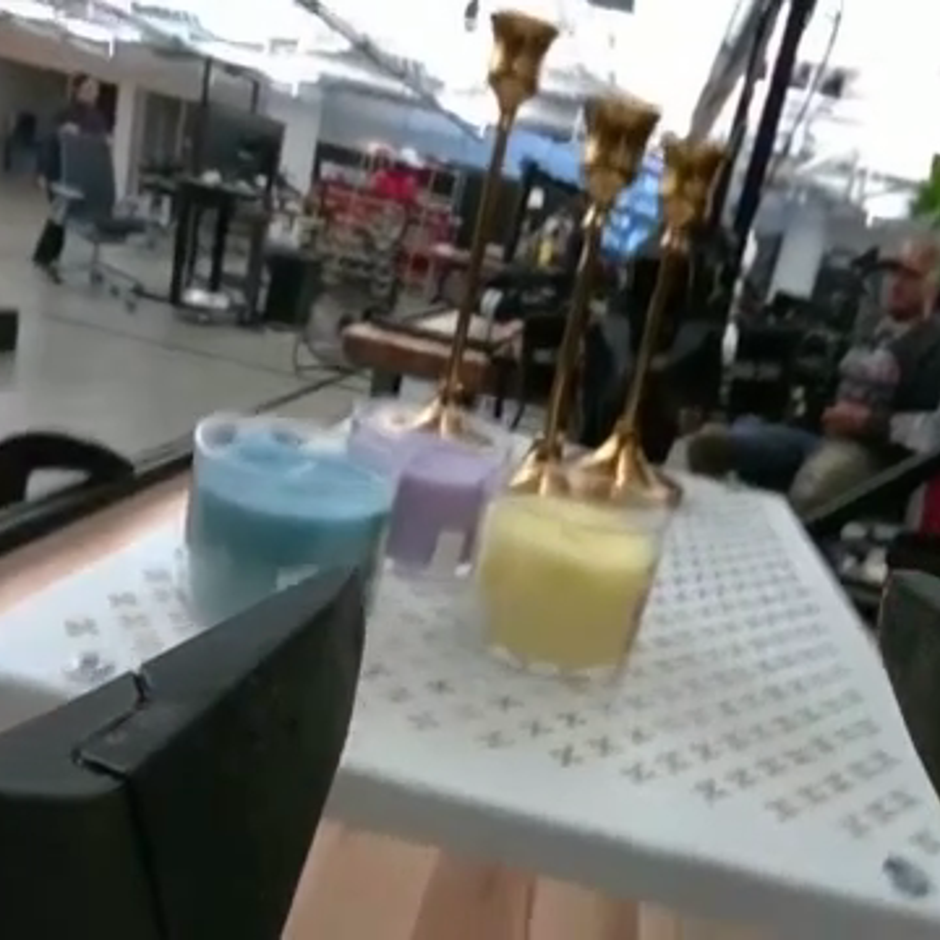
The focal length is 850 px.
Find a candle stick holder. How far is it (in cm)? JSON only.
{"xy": [620, 118], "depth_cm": 30.4}
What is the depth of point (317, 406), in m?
4.263
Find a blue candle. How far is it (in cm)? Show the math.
Position in the image: (291, 507)
Opposite edges: (190, 516), (382, 537)
Span in pixels = sqrt((382 - 190)^2 + (537 - 516)^2) = 193 px
Physical span: about 4.4 cm
Distance = focal length * physical span / span in pixels = 850 * 4.4 / 193 = 19.4 cm
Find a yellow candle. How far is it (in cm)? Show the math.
Position in the image: (567, 552)
Opposite edges: (475, 571), (645, 597)
Span in pixels = sqrt((645 - 475)^2 + (597 - 571)^2) = 172 px
Physical span: about 4.5 cm
Distance = focal length * physical span / span in pixels = 850 * 4.5 / 172 = 22.2 cm
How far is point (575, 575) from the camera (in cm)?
21.0
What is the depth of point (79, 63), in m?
4.865
